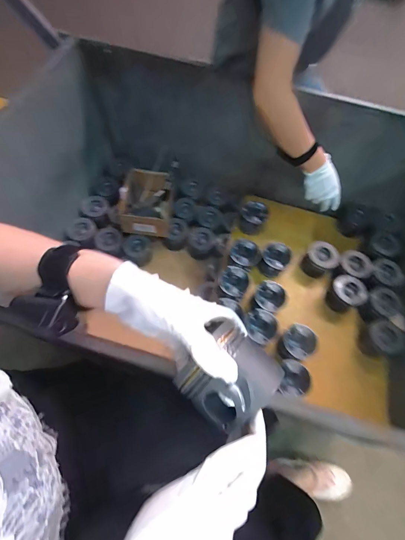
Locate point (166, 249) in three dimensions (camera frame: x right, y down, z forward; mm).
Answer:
(-128, -74, 1004)

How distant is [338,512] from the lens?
92.2cm

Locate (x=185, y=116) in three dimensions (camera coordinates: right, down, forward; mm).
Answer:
(-58, -533, 982)

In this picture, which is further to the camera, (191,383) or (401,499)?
(401,499)

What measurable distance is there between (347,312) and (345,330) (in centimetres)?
5.4

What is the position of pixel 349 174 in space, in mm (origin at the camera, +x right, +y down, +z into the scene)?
(470, -305, 899)

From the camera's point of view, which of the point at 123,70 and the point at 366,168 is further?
the point at 366,168

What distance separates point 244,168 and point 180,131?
0.268 m

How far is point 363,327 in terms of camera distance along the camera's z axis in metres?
0.805

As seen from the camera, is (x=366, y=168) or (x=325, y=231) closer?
(x=366, y=168)

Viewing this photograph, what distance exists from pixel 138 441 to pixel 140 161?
3.198 feet

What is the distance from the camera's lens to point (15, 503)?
23.6 cm

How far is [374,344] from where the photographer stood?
77.5 cm

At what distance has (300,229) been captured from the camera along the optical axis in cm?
99.9

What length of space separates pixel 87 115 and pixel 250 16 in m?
0.569

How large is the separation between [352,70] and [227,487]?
2.002m

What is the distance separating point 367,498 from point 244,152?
121.9cm

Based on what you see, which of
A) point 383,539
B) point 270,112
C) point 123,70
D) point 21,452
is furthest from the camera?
point 383,539

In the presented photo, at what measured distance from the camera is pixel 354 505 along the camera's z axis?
3.011ft

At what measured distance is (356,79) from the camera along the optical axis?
159.3cm

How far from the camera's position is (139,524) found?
21.1 centimetres

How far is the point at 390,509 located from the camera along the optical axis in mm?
882

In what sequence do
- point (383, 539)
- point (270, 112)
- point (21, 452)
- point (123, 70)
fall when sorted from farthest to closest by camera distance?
point (383, 539), point (123, 70), point (270, 112), point (21, 452)
